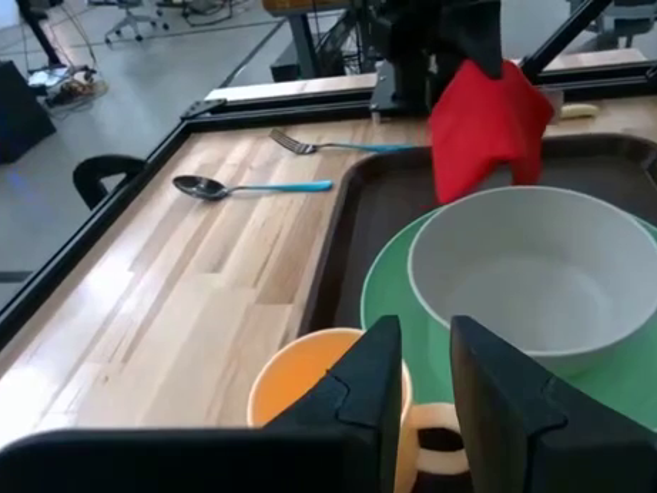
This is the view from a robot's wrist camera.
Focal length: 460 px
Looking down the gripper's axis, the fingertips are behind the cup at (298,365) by 13 centimetres.
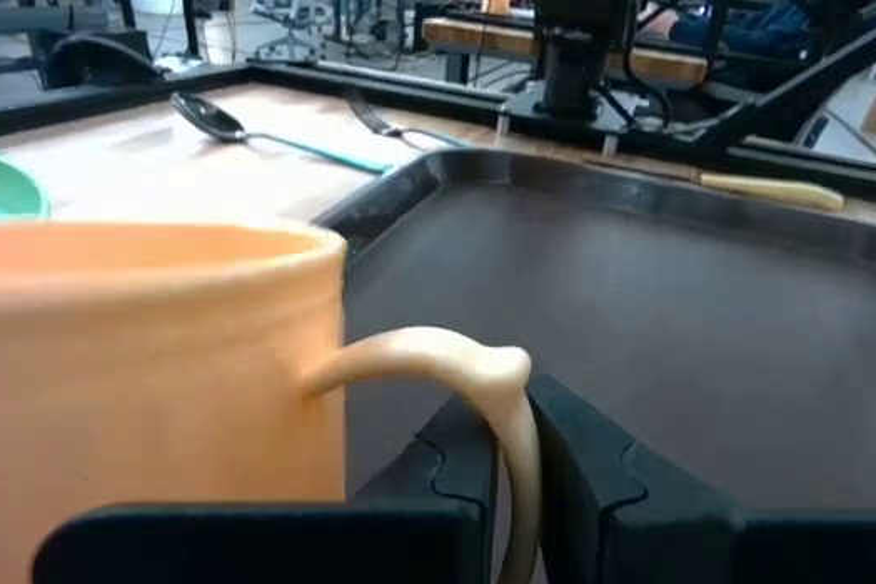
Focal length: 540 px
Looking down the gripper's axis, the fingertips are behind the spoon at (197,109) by 36 centimetres.
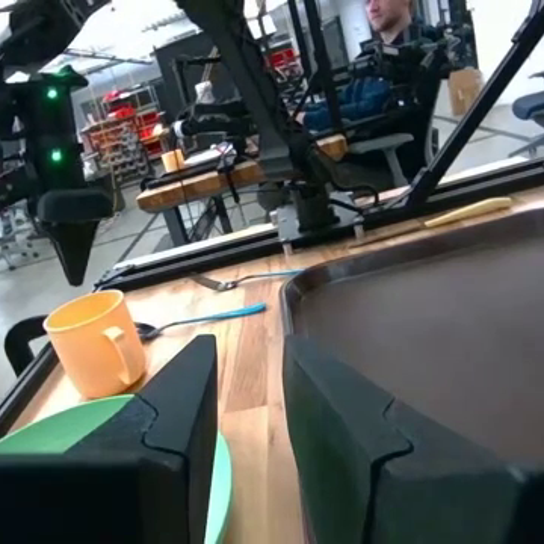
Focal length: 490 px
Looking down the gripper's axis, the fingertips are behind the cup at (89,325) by 34 centimetres.
